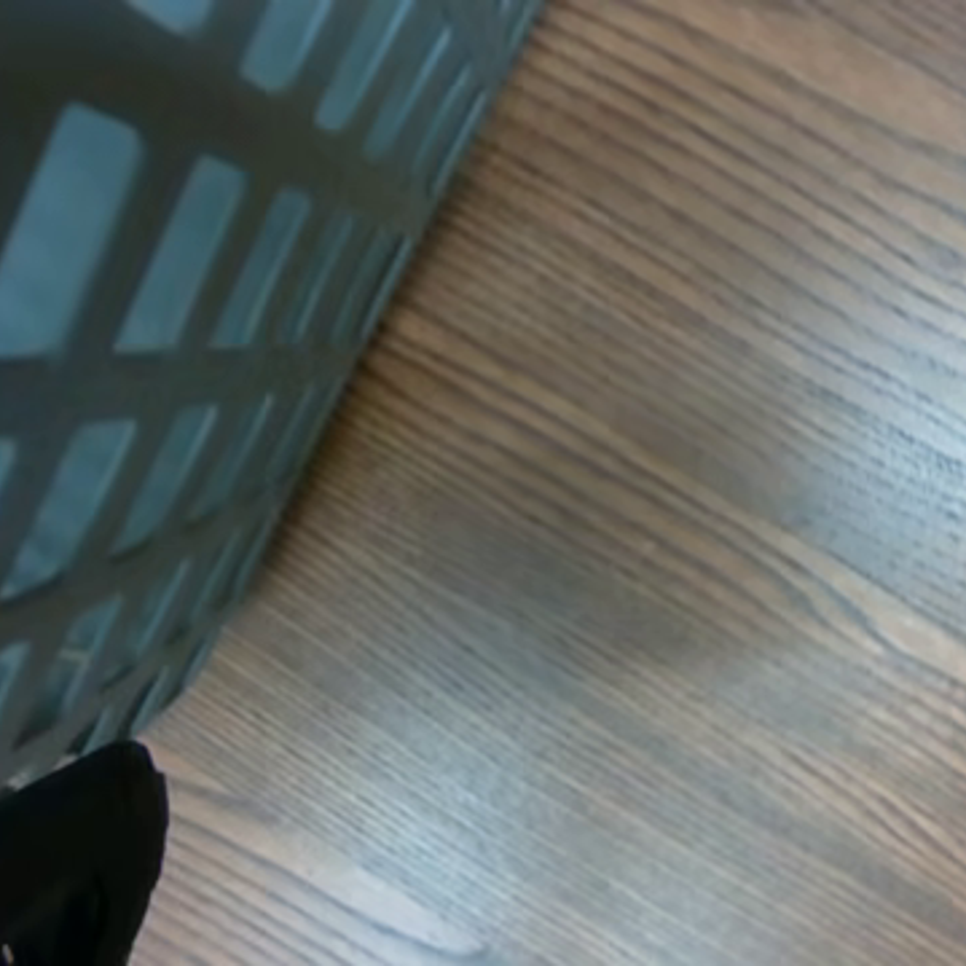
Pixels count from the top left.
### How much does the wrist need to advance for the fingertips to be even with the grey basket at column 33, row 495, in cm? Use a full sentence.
Projected onto the approach axis, the distance from the fingertips to the grey basket at column 33, row 495 comes to 2.6 cm.

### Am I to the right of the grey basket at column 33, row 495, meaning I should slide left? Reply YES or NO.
YES

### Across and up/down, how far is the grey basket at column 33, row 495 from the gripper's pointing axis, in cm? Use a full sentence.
To center the grey basket at column 33, row 495 on the tool axis, the gripper moves 7.2 cm left and 2.3 cm up.

